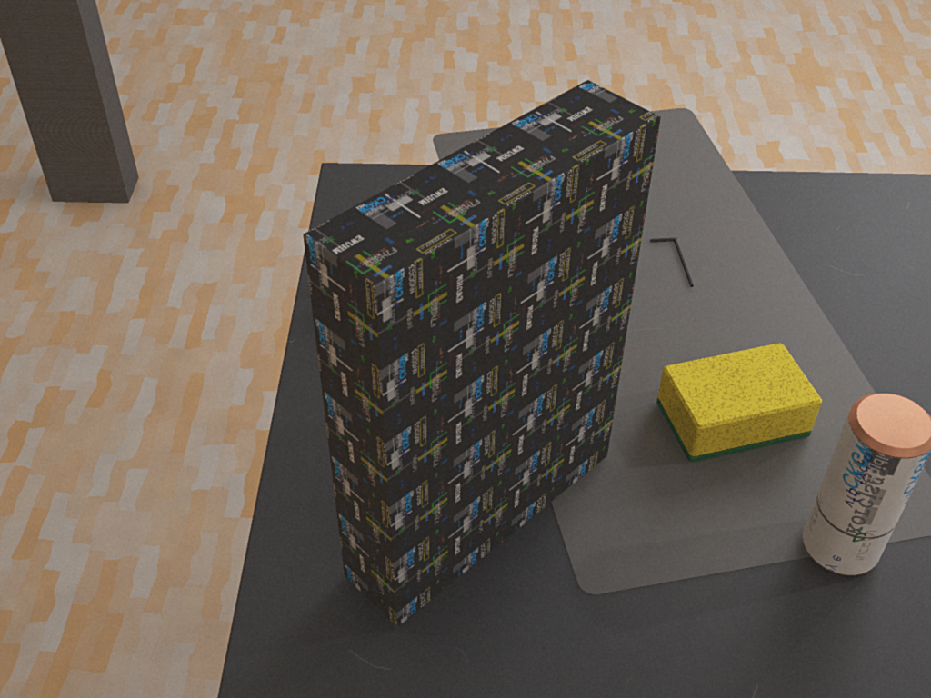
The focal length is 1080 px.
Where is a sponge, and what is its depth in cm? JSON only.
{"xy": [737, 402], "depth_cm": 80.6}
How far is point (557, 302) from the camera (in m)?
0.64
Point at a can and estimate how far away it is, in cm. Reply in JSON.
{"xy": [867, 483], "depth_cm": 67.7}
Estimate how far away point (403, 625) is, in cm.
71.6
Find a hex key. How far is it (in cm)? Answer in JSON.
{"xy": [679, 253], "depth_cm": 98.9}
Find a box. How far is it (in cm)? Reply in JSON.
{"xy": [477, 337], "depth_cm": 59.4}
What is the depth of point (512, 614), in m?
0.72
